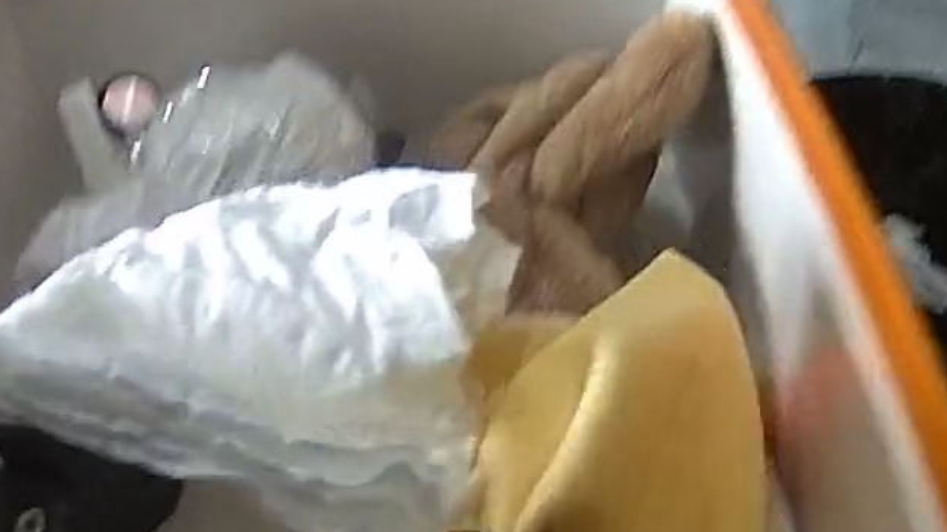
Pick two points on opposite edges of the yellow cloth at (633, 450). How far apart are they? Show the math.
Actual span ≈ 4.3 cm
Edge pixels: (479, 454), (764, 448)
Span in pixels = √((764 - 479)² + (454 - 448)²) = 285 px
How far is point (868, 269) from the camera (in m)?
0.184
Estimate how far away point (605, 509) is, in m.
0.149
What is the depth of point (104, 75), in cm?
33.3
